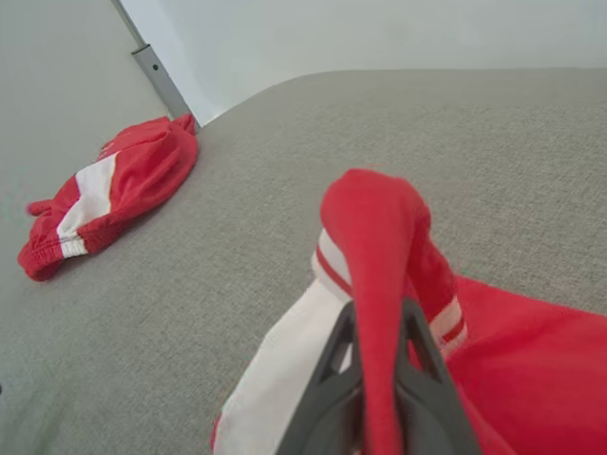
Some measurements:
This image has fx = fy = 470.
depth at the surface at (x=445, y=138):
11.1 inches.
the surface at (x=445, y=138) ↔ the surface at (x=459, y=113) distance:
1.2 inches.
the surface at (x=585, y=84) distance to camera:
11.0 inches.
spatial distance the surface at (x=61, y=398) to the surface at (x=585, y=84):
14.5 inches.
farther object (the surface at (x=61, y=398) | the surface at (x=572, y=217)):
The surface at (x=61, y=398).
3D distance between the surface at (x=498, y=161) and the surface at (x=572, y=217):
2.4 inches.
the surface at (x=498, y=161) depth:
9.5 inches.
